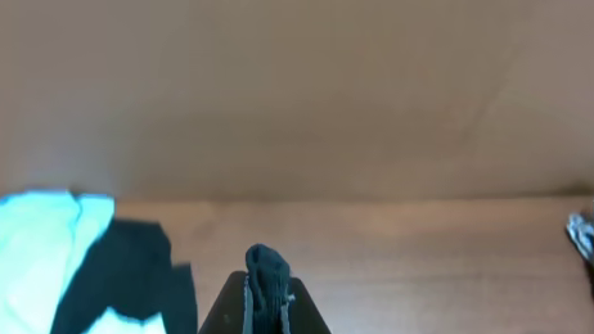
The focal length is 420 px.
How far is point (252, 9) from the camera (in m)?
0.46
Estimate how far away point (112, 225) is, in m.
0.73
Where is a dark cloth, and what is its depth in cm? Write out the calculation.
Pixel: (126, 279)
Endpoints: (69, 283), (194, 297)
Size in pixels = sqrt((194 - 69)^2 + (297 - 283)^2) = 126 px
True size ≈ 19.4 cm
Distance = focal length * true size / size in pixels = 420 * 19.4 / 126 = 64.7 cm
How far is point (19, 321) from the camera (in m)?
0.59
